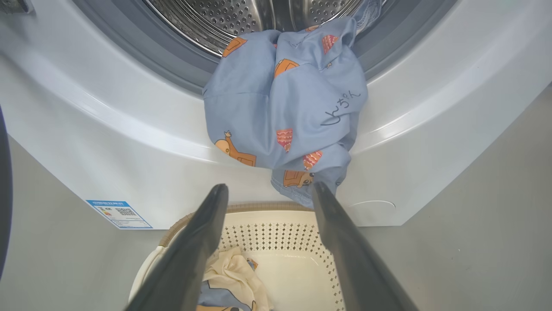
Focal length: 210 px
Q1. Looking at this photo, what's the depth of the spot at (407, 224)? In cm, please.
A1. 46.2 cm.

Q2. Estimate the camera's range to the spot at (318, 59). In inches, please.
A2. 7.5 in.

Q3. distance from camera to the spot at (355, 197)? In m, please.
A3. 0.352 m.

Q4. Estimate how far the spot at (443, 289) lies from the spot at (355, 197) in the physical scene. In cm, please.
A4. 25.1 cm.

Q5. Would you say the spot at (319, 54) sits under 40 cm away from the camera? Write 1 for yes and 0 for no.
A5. 1

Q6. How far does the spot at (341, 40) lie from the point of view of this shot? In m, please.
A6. 0.192 m.

